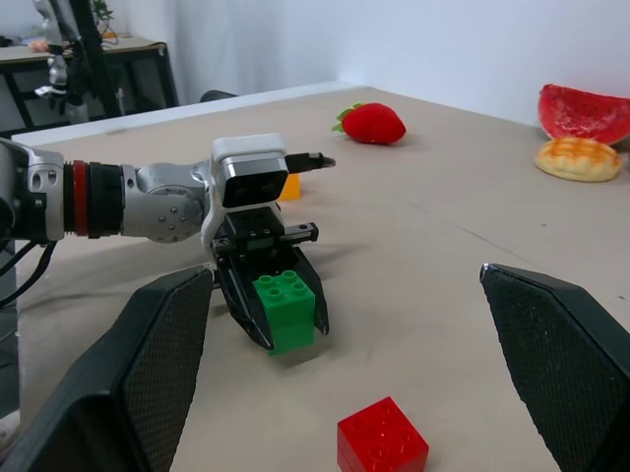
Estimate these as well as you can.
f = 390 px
Prompt: Quick one: is the toy strawberry seen at (370,123) under 10 centimetres wide? (Y/N)
Response: Y

Prompt: how long the toy strawberry seen at (370,123) in real life
Tell me briefly.
Response: Maybe 9.9 centimetres.

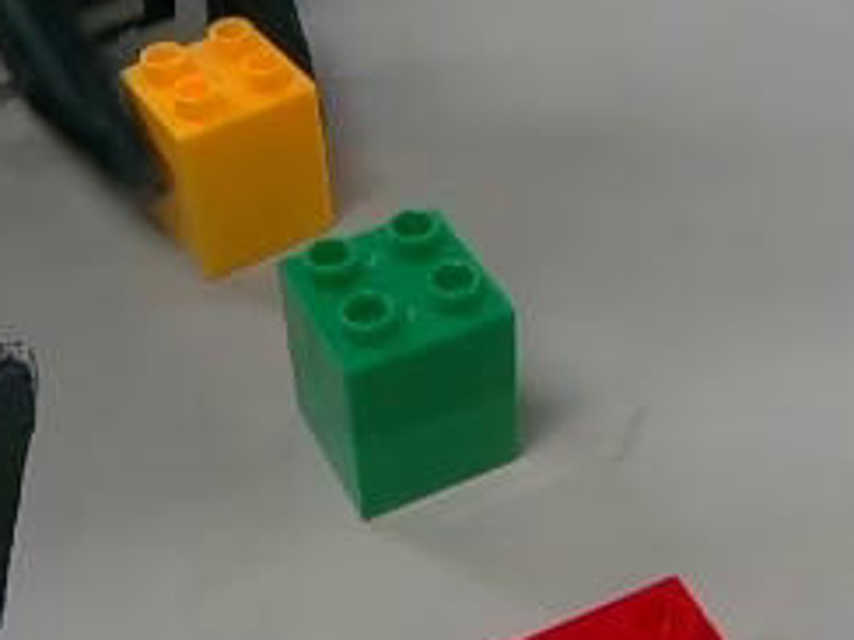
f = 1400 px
Prompt: Quick one: is the yellow-orange cube seen at (232,113) under 6.2 centimetres wide? (Y/N)
Response: Y

Prompt: how long the yellow-orange cube seen at (232,113) in real life
Tell me briefly.
Response: Maybe 4.7 centimetres.

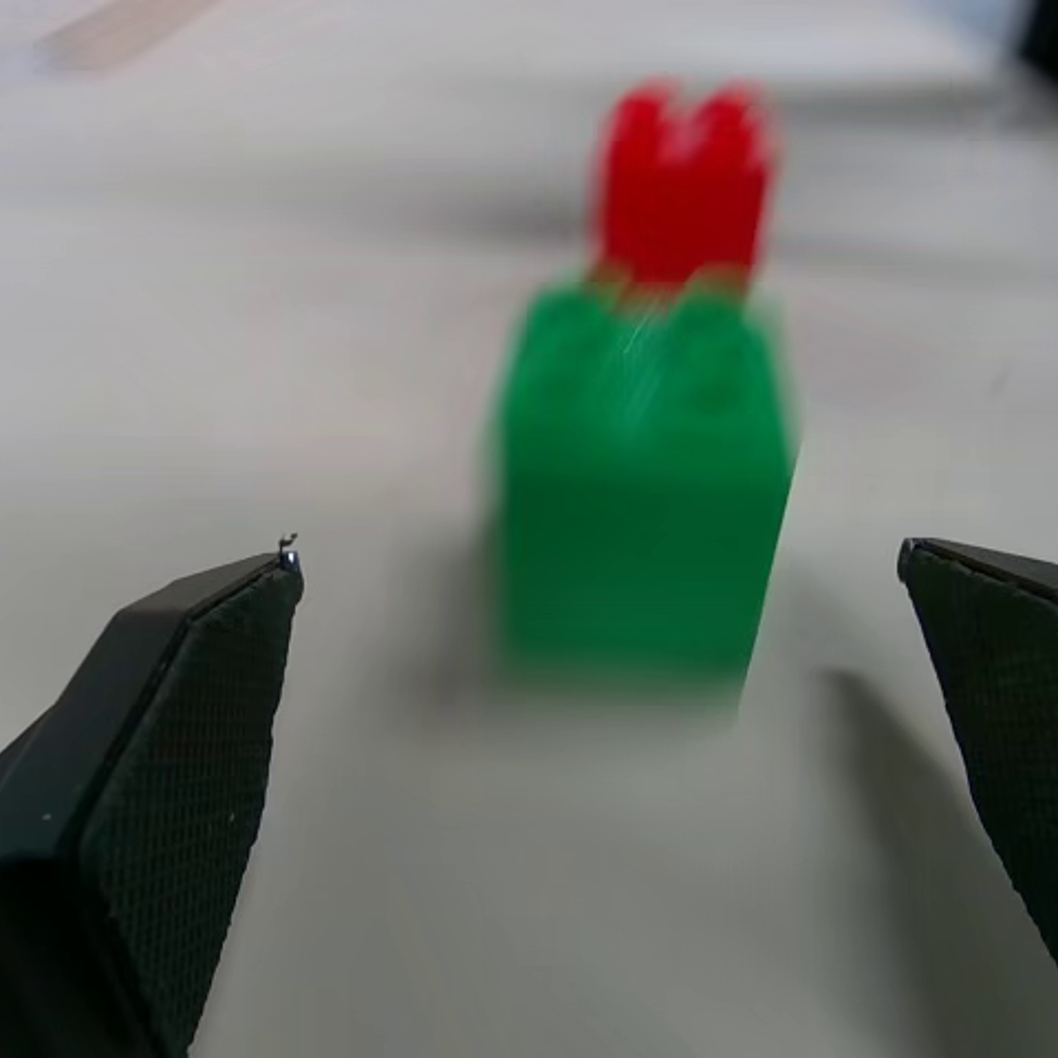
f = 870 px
Prompt: Quick one: is the green cube seen at (646,452) under 1 centimetre wide? (Y/N)
Response: N

Prompt: how long the green cube seen at (646,452) in real life
Tell me briefly.
Response: Maybe 4.4 centimetres.

